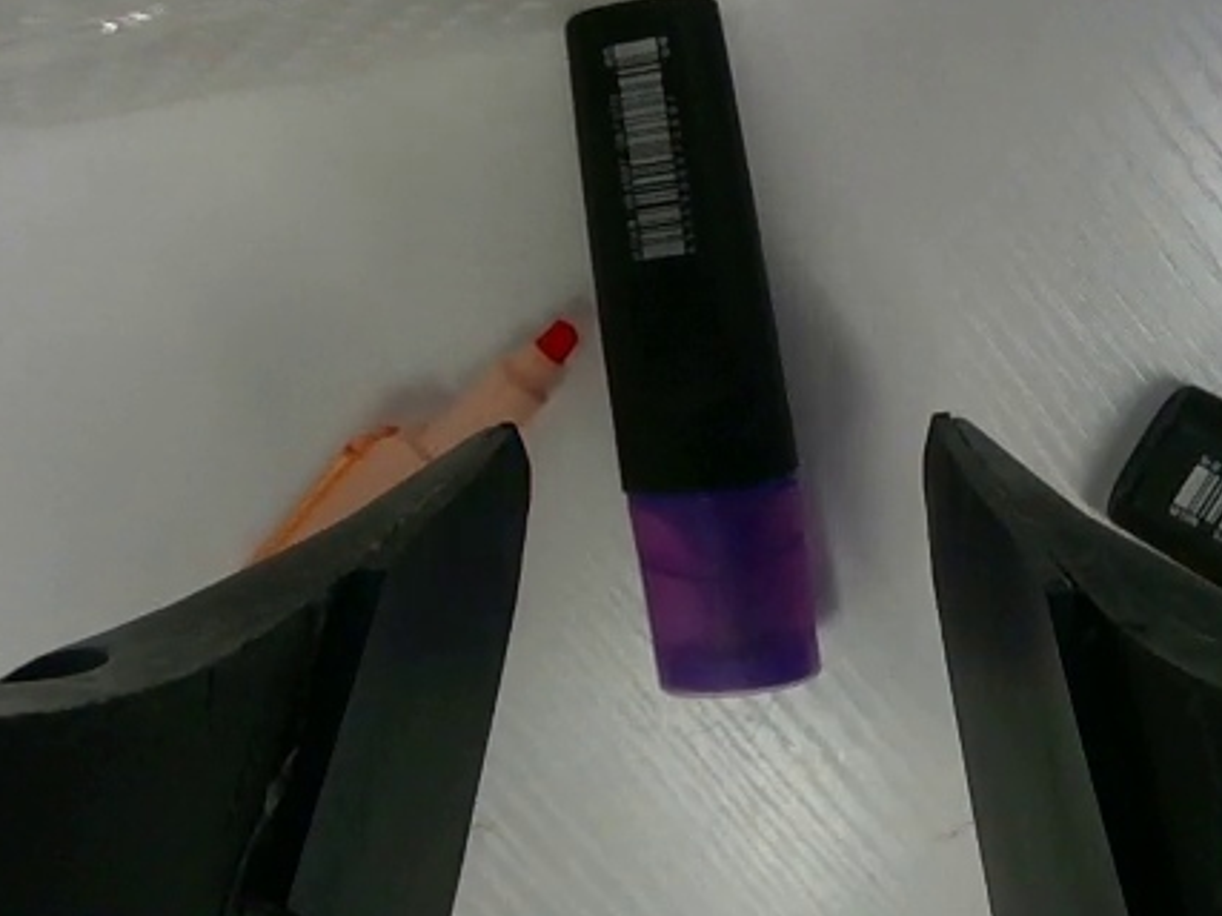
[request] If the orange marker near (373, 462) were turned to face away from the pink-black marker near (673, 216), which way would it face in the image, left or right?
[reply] left
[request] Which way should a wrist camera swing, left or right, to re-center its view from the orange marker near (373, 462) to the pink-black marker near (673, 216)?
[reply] right
